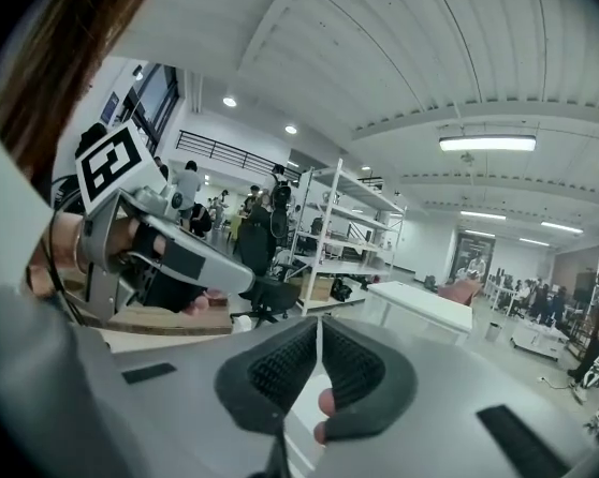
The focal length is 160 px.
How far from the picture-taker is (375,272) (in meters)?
2.685

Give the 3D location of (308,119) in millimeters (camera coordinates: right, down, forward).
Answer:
(104, -1886, 2187)

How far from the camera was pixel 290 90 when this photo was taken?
5.999ft

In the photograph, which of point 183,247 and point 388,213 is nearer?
point 183,247

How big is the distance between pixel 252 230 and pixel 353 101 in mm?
2217

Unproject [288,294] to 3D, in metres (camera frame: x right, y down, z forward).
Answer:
(-0.109, 0.508, 1.444)

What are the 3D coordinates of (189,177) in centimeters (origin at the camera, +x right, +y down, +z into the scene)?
(-227.0, -123.6, 289.3)

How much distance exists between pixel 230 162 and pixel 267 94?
5868 mm

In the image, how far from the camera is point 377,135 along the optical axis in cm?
204.3

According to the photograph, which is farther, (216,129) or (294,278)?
(216,129)

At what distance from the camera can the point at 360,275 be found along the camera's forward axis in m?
3.334

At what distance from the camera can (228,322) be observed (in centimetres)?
143.0

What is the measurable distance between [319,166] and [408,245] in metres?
6.010

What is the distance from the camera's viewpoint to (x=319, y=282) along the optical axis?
208.0 centimetres

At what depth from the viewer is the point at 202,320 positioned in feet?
4.358

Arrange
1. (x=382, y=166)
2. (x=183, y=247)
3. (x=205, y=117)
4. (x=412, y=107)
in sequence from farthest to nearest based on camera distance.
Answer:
(x=205, y=117) → (x=382, y=166) → (x=412, y=107) → (x=183, y=247)

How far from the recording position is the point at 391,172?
3229mm

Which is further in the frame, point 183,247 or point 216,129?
point 216,129

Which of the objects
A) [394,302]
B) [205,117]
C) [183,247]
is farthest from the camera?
[205,117]

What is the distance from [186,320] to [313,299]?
1499 millimetres

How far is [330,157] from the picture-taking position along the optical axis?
24.764ft

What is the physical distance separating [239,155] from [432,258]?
9.220 metres

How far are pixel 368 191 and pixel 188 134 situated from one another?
7.976 meters
